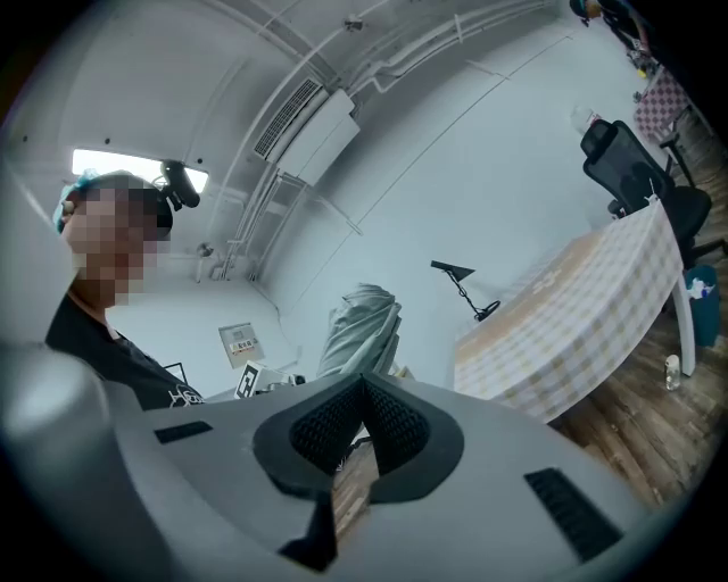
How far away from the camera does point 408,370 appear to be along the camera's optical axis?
156.3 cm

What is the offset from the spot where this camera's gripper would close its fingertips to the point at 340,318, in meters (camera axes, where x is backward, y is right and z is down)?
(-0.083, -0.018, -0.019)

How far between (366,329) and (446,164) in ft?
5.945

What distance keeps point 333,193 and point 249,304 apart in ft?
6.500

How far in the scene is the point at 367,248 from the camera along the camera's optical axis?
1.740 meters

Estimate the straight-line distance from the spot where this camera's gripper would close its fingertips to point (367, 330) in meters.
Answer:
0.072

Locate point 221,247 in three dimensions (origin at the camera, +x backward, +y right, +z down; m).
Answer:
(-1.955, -1.961, -0.568)

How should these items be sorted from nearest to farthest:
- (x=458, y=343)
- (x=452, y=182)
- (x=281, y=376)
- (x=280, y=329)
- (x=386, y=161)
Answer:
(x=281, y=376)
(x=458, y=343)
(x=452, y=182)
(x=386, y=161)
(x=280, y=329)

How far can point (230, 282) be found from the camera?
7.597 ft

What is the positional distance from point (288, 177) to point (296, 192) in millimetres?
306

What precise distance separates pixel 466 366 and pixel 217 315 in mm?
2672

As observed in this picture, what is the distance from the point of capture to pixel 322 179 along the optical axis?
199.3cm

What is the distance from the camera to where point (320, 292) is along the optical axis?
6.808 ft

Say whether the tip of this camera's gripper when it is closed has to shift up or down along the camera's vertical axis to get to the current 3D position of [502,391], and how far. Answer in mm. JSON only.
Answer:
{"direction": "down", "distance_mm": 217}

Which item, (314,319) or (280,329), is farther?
(280,329)

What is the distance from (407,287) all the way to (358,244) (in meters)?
0.680

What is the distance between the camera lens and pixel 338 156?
1.859 m

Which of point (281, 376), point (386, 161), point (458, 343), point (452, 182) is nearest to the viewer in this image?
point (281, 376)

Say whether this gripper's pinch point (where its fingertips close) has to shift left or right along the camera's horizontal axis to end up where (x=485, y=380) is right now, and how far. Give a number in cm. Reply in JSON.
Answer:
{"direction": "right", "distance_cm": 39.3}

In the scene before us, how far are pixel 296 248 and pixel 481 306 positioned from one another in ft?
7.330

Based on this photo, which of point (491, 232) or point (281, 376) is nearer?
point (281, 376)

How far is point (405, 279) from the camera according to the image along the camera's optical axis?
1.561 meters

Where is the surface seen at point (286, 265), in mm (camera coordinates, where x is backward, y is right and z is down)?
(-2351, -1110, -329)

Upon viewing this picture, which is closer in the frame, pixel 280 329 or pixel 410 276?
pixel 410 276

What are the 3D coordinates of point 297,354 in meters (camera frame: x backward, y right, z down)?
(-2.318, -0.950, 0.957)

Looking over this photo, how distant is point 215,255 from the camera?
191.7 centimetres

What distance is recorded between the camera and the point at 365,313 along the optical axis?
186mm
